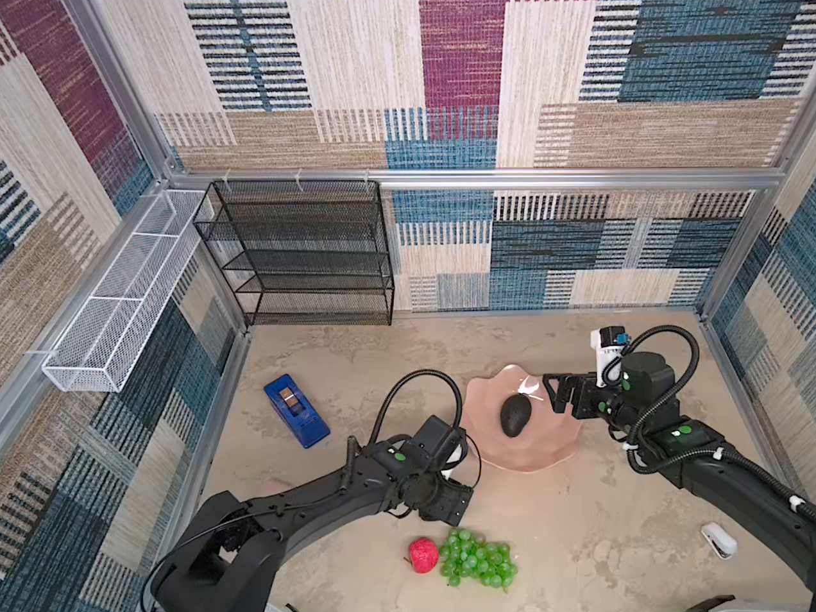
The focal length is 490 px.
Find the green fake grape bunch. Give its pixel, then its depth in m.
(464, 553), 0.815 m
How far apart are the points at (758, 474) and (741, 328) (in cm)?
71.5
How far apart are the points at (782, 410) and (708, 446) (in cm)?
55.2
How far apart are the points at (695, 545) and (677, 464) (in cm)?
36.5
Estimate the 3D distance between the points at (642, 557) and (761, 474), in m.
0.39
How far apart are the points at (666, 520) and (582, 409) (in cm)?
32.4
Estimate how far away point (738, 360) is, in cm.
115.1
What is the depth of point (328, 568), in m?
0.85
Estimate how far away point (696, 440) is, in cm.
60.3
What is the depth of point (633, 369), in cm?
64.0
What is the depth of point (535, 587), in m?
0.82
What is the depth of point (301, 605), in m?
0.81
